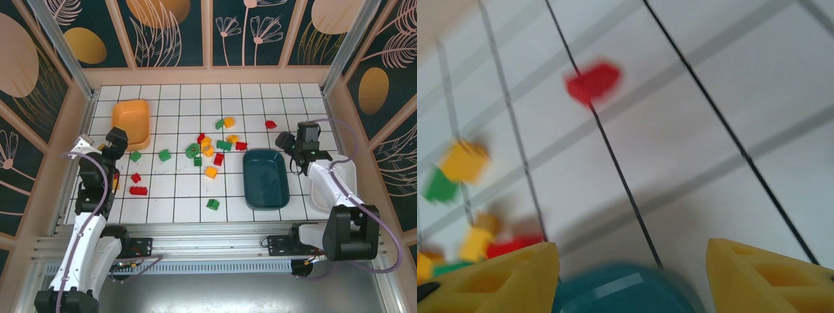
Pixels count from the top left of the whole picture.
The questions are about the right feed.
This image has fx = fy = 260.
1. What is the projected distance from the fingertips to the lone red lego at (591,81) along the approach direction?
185mm forward.
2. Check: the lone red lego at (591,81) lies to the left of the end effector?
yes
